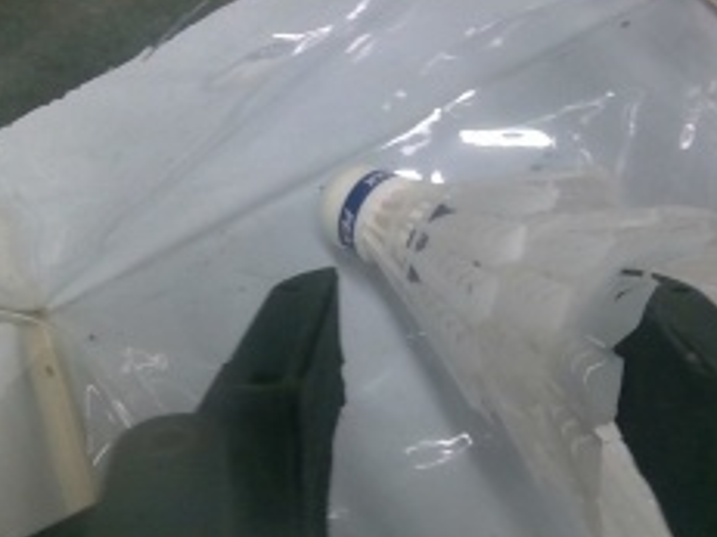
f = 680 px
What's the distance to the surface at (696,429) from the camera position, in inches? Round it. 3in.
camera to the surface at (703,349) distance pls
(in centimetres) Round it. 7cm.
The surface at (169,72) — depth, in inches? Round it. 10in.
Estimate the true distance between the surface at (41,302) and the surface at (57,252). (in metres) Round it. 0.02m.
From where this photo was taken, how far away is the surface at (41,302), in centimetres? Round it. 22cm.
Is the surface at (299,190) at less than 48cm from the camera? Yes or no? Yes.
